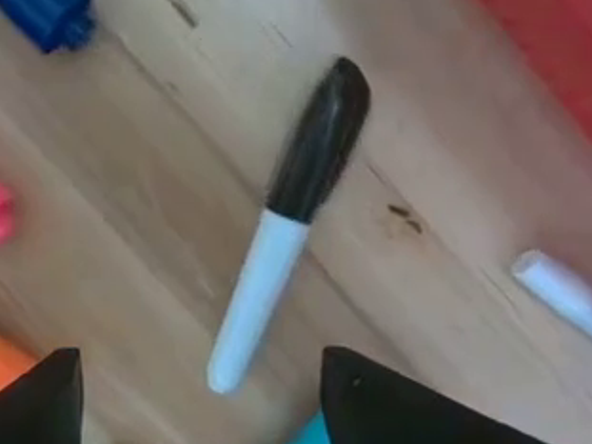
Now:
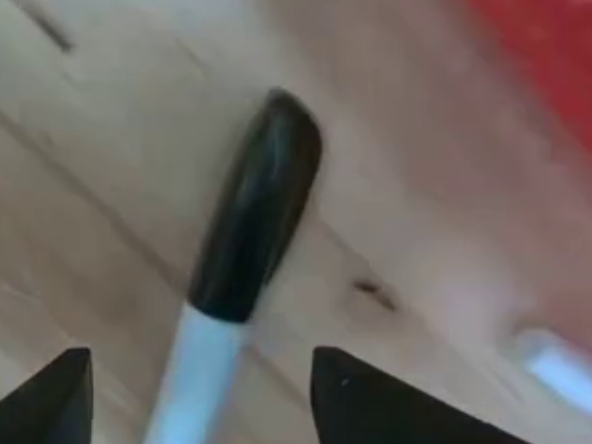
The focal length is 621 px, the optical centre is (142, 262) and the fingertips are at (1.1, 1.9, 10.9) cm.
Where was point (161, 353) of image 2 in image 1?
[241, 252]
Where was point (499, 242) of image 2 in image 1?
[502, 182]
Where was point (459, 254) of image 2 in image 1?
[472, 190]
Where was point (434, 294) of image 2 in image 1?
[451, 219]
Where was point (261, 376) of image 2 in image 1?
[316, 275]
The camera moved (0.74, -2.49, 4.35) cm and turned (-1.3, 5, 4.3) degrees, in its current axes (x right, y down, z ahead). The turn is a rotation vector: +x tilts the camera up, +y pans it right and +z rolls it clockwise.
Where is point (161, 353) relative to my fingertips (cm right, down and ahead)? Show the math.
Same point in image 1: (241, 252)
Lens distortion: small
Corrected for the turn = (241, 252) rotated by (1.3, -5, -4.3) degrees = (185, 233)
Shift in y = 233 − 353 = -120 px
Pixels from centre = 233 − 262 = -29 px
Depth = (focal length × move down − pixels from centre × move ahead) ÷ shift = (621 × (-2.49) − (-29) × 4.35) ÷ (-120) = (-1546.29 − (-126.15)) ÷ (-120) = -1420.14 ÷ (-120) = 11.8 cm
Right of the camera = (x − centre x) × depth ÷ focal length = (161 − 142) × 11.8 ÷ 621 = 0.4 cm
Down from the camera = (y − centre y) × depth ÷ focal length = (353 − 262) × 11.8 ÷ 621 = 1.7 cm
Offset = (right, down, depth) − fingertips = (0.4, 1.7, 11.8) − (1.1, 1.9, 10.9) = (-0.7, -0.2, 0.9) cm
Is that point where the fingertips would close? maybe
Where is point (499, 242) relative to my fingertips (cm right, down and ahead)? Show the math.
Same point in image 1: (502, 182)
Lens distortion: small
Corrected for the turn = (502, 182) rotated by (1.3, -5, -4.3) degrees = (427, 148)
Shift in y = 148 − 242 = -94 px
Pixels from centre = 148 − 262 = -114 px
Depth = (focal length × move down − pixels from centre × move ahead) ÷ shift = (621 × (-2.49) − (-114) × 4.35) ÷ (-94) = (-1546.29 − (-495.9)) ÷ (-94) = -1050.39 ÷ (-94) = 11.2 cm
Right of the camera = (x − centre x) × depth ÷ focal length = (499 − 142) × 11.2 ÷ 621 = 6.4 cm
Down from the camera = (y − centre y) × depth ÷ focal length = (242 − 262) × 11.2 ÷ 621 = -0.4 cm
Offset = (right, down, depth) − fingertips = (6.4, -0.4, 11.2) − (1.1, 1.9, 10.9) = (5.3, -2.3, 0.3) cm
Is that point where the fingertips would close? no
